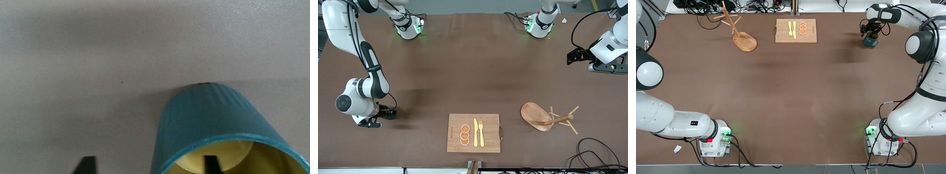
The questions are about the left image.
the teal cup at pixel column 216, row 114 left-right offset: 3.5 cm to the right
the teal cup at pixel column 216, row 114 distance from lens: 14.7 cm
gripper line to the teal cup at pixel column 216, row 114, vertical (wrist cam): 3.6 cm up
